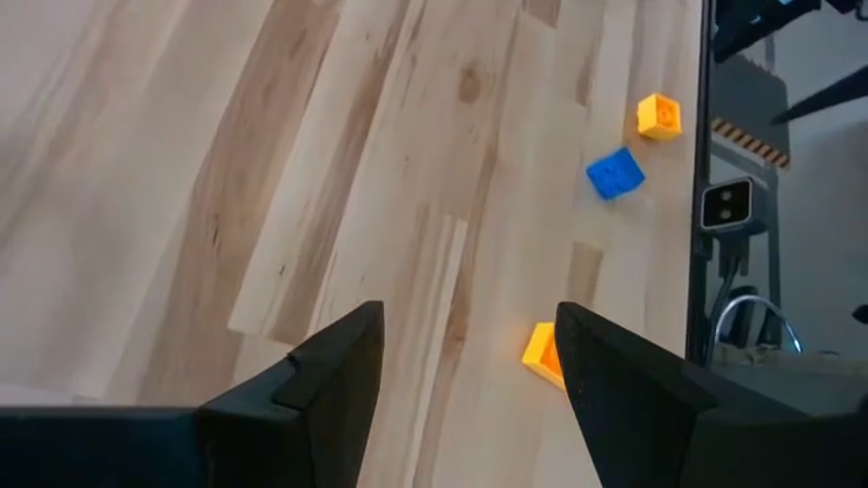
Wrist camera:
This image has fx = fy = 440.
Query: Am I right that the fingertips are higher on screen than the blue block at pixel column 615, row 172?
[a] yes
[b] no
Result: b
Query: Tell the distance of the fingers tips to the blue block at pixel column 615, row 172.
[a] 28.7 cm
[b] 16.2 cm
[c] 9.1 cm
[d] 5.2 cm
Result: a
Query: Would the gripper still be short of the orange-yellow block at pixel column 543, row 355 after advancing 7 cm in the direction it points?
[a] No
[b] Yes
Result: b
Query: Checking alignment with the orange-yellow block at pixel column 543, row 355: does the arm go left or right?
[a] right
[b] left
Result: a
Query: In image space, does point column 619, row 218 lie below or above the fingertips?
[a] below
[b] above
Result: b
